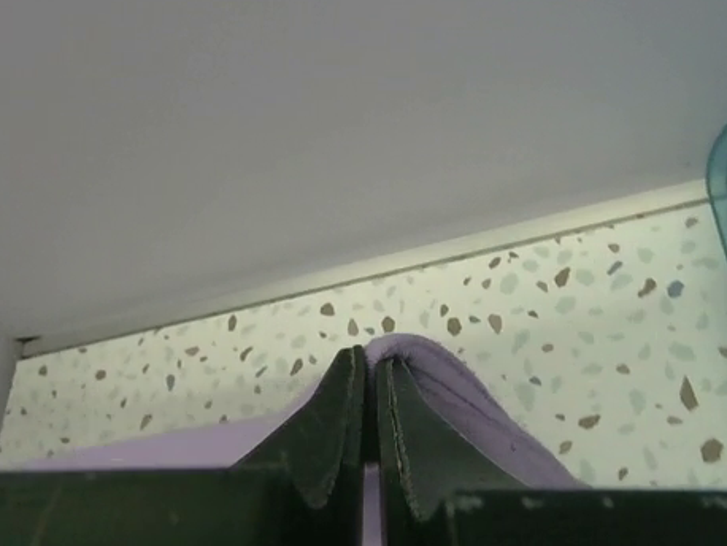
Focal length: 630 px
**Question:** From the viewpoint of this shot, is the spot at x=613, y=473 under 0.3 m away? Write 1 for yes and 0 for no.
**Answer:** 0

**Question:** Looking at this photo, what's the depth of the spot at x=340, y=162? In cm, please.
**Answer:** 54.8

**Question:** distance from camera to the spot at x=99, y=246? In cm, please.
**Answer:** 68.0

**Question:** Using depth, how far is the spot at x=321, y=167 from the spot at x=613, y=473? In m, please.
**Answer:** 0.353

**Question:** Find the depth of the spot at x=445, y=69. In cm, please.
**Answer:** 45.2

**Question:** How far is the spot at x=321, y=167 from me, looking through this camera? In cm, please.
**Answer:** 55.5

